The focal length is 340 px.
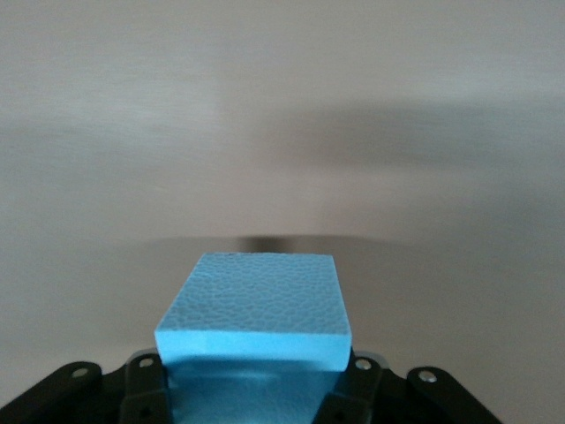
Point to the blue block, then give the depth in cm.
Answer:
(256, 314), 11.6 cm

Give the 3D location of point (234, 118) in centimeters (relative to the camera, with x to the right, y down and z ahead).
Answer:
(-2.7, -5.1, 18.1)

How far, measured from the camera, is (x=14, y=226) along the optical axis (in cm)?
20.0

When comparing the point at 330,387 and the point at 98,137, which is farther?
the point at 98,137

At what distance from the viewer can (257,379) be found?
0.374 ft

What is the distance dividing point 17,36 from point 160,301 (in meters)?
0.160

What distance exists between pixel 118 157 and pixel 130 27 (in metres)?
0.067

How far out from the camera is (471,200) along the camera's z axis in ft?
0.610

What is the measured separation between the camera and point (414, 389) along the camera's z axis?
0.341 ft

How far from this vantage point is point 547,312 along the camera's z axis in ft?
0.653

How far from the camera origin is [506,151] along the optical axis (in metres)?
0.179

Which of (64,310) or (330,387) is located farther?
(64,310)

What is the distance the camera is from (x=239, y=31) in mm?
171

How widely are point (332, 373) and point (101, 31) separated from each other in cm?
19.2

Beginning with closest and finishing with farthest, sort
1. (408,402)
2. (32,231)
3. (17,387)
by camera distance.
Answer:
(408,402) < (32,231) < (17,387)

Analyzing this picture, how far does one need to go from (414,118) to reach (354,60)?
0.141 feet

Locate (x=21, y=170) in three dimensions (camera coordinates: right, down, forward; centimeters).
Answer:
(-14.9, -2.6, 19.2)

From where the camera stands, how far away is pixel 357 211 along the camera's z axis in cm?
19.0
